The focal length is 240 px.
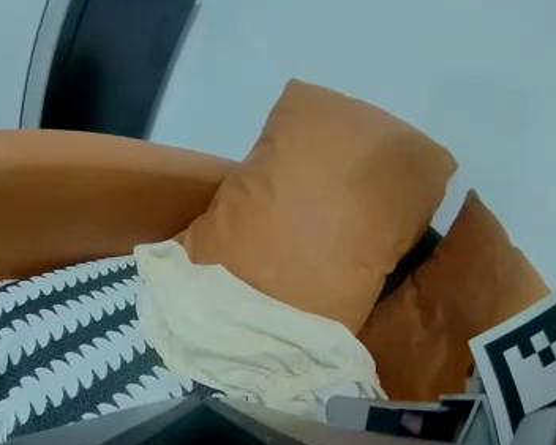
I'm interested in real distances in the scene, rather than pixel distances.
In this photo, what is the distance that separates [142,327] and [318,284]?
235mm

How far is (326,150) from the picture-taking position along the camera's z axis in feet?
1.348

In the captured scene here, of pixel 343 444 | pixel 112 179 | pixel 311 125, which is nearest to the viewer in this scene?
pixel 343 444

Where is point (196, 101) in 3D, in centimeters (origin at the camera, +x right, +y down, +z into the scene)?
(-24.6, -42.1, 77.2)

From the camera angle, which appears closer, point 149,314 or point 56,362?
point 56,362

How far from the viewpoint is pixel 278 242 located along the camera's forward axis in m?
0.341

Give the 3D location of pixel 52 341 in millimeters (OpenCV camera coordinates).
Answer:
(-220, 110, 144)

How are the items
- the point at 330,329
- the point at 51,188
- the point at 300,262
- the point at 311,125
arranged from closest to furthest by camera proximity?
the point at 51,188 < the point at 330,329 < the point at 300,262 < the point at 311,125

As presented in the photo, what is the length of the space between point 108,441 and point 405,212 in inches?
17.17

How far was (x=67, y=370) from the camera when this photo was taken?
132 millimetres

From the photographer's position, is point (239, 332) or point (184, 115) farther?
point (184, 115)

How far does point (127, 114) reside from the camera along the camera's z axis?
73.8 cm

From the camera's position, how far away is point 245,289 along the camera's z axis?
0.298 metres

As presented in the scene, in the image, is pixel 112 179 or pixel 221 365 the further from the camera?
pixel 112 179

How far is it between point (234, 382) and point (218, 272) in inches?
5.73

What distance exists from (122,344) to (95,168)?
0.699 feet

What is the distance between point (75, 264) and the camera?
24.9 centimetres

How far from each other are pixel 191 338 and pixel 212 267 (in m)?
0.112

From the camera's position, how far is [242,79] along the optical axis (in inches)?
27.33

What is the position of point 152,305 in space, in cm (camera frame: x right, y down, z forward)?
(-13.8, 9.0, 22.7)

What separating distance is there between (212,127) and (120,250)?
1.837 feet

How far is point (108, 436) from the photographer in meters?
0.040

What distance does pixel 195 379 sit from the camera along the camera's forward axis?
0.674ft
